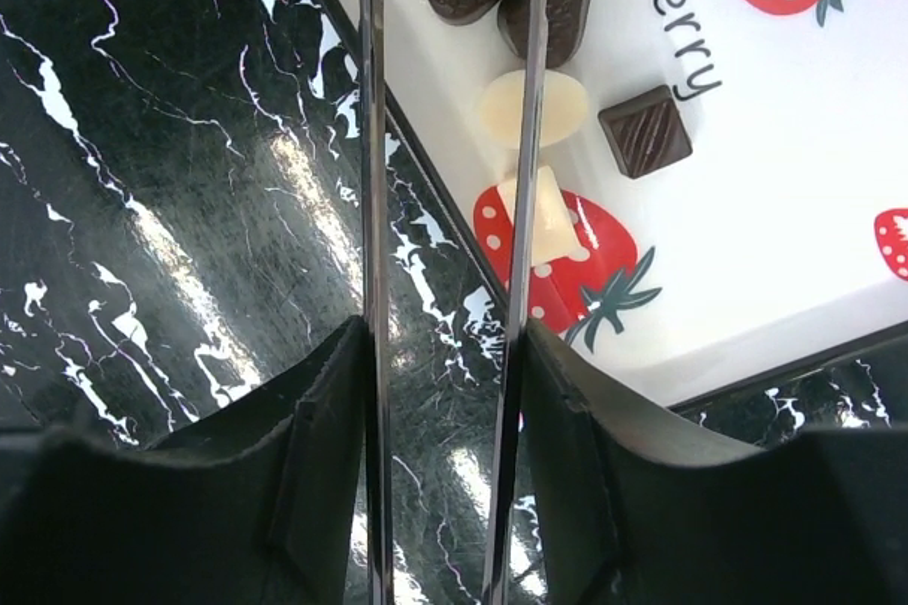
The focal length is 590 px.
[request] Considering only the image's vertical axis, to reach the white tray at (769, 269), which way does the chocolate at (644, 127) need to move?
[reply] down
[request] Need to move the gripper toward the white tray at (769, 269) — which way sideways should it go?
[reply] right
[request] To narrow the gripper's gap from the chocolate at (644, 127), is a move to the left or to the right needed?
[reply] right
